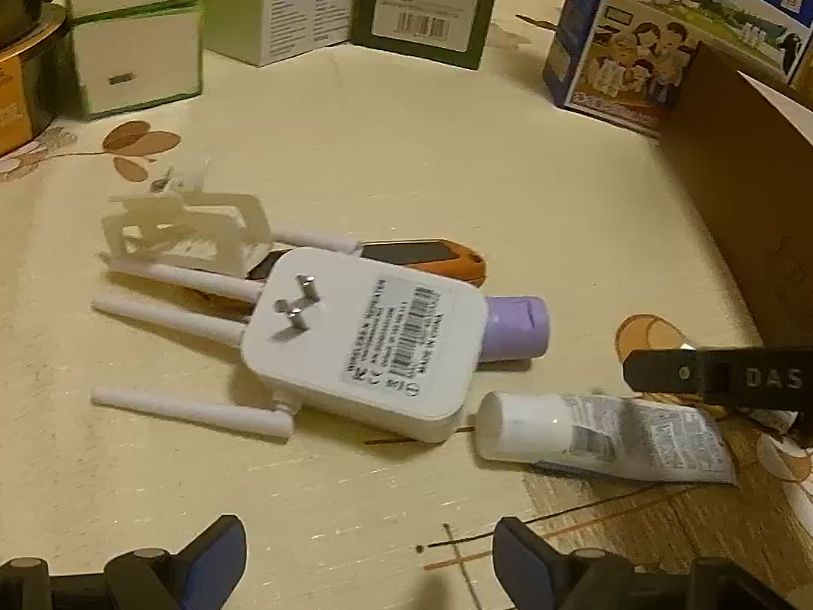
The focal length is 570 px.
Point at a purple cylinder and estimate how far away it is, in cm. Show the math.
Pixel: (512, 328)
Endpoints: (515, 296), (515, 361)
Apparent span = 361 − 296 = 65 px
True span ≈ 2.9 cm
Distance from the camera = focal length × true span ÷ apparent span = 570 × 2.9 ÷ 65 = 25.4 cm
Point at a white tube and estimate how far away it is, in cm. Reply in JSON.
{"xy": [599, 431], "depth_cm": 22.4}
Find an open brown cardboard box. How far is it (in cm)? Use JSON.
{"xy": [805, 233], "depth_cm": 26.6}
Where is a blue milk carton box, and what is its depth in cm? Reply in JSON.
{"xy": [691, 20], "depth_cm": 36.4}
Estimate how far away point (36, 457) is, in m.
0.202
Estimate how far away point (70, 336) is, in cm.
24.0
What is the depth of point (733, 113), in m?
0.336
